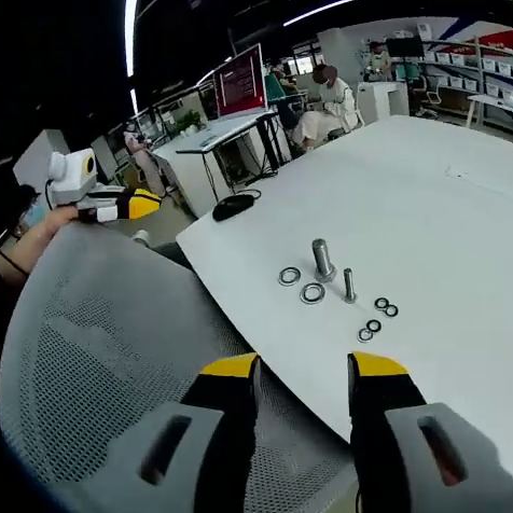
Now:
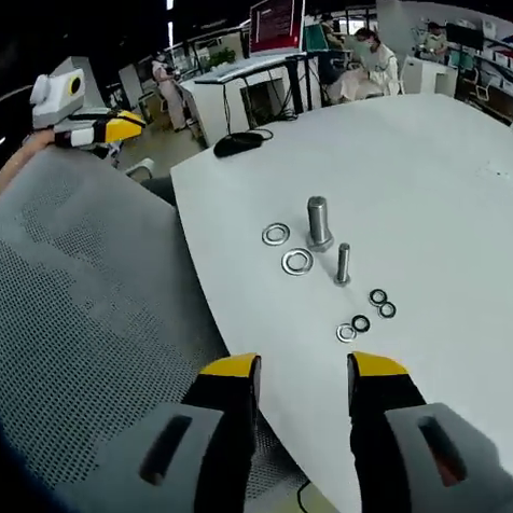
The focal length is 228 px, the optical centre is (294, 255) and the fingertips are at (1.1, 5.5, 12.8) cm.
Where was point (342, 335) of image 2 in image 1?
[361, 337]
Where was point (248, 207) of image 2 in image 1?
[258, 258]
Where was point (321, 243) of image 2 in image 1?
[327, 274]
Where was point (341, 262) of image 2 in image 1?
[347, 284]
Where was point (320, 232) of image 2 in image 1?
[325, 266]
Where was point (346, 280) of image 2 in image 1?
[354, 297]
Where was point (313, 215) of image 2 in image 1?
[317, 254]
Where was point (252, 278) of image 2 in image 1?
[279, 314]
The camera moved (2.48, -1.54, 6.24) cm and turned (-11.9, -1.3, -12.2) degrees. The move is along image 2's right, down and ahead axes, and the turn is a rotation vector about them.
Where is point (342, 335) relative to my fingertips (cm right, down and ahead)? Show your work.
Same point in image 1: (361, 337)
Lens distortion: too large to triangulate
Estimated depth ≈ 21.0 cm
Right of the camera ≈ 4.7 cm
Down from the camera ≈ 7.8 cm
Offset = (right, down, depth) − fingertips = (4.7, 7.8, 21.0) − (1.1, 5.5, 12.8) = (3.6, 2.3, 8.2) cm
Would closing now pinch that exact spot? no
